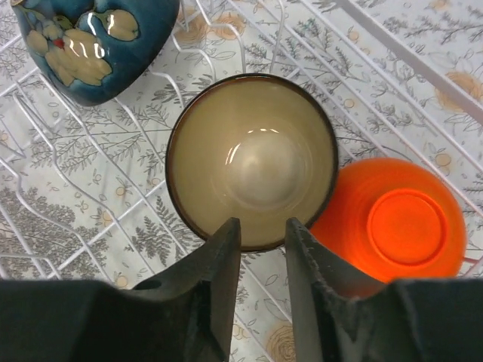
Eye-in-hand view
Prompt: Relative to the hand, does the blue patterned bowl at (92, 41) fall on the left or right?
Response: Left

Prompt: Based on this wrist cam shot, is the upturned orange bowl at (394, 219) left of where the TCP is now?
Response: No

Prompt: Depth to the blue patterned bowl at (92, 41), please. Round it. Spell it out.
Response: Twenty-one centimetres

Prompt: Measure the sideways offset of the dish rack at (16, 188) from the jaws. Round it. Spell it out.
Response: Left: twenty-three centimetres

